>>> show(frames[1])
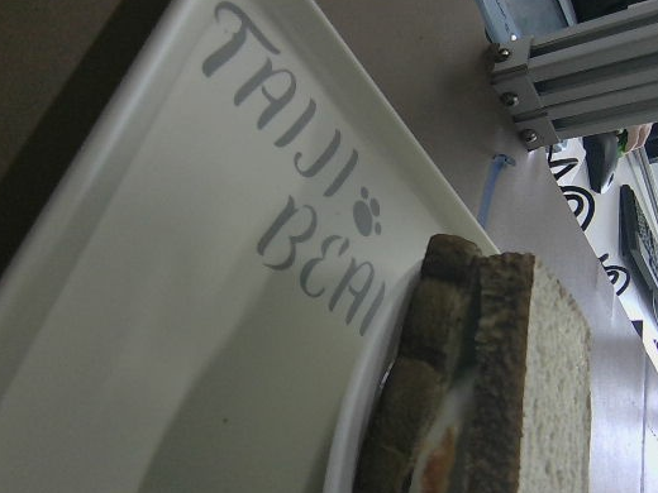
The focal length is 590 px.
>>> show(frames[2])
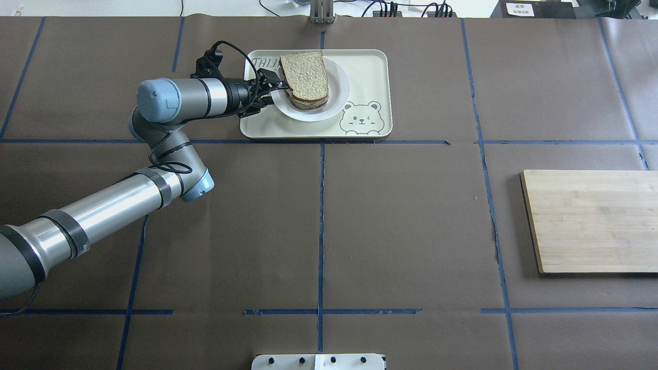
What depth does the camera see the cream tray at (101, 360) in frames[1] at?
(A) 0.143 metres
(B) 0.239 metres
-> A
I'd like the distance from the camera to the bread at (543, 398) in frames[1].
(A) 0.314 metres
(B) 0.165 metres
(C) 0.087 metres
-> B
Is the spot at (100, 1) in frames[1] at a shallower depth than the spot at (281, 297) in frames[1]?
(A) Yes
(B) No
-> A
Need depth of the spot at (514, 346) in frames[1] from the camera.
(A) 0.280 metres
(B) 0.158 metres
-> B
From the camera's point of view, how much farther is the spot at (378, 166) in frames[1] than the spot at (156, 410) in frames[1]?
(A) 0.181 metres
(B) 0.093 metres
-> B
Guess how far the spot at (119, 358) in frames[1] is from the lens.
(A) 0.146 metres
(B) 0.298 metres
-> A
